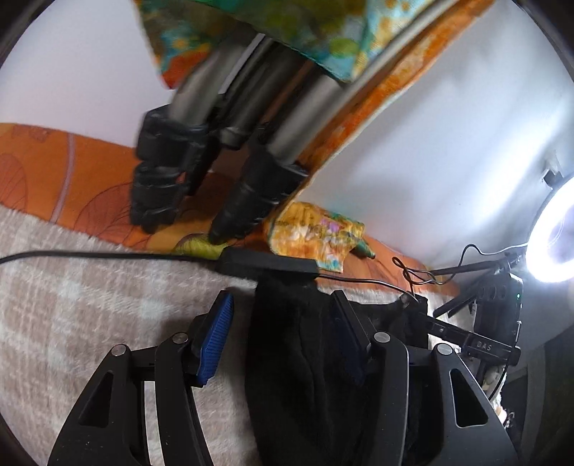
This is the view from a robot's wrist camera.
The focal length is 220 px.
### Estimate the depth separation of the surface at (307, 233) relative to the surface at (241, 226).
approximately 6.4 centimeters

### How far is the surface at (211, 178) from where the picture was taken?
approximately 16.1 centimeters

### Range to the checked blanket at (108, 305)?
approximately 7.8 centimeters

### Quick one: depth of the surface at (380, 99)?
approximately 7.1 centimeters

